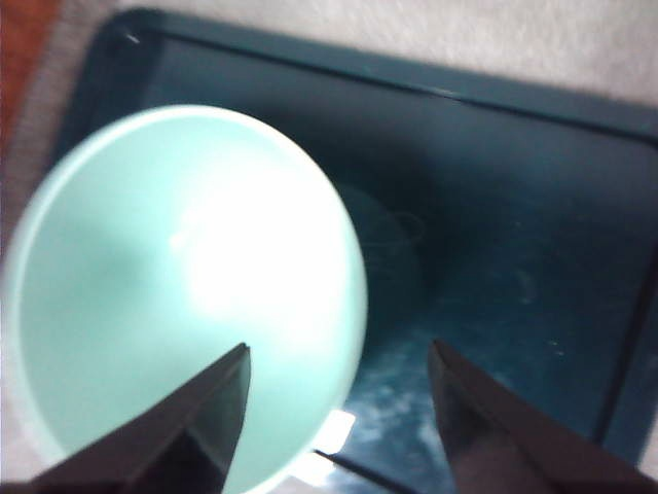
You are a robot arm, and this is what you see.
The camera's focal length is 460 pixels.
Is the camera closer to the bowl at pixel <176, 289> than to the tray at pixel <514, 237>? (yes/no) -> no
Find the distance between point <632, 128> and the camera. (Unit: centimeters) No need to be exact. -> 15 centimetres
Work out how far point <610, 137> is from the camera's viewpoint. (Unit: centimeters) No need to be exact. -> 16 centimetres
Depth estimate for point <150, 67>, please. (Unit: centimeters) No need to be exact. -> 21 centimetres
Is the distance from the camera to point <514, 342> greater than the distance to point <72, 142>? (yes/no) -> no
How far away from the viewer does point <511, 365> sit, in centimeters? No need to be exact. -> 16 centimetres
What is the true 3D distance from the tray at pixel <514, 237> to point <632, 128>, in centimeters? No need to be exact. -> 5 centimetres
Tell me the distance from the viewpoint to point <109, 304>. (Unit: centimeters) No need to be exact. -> 18 centimetres
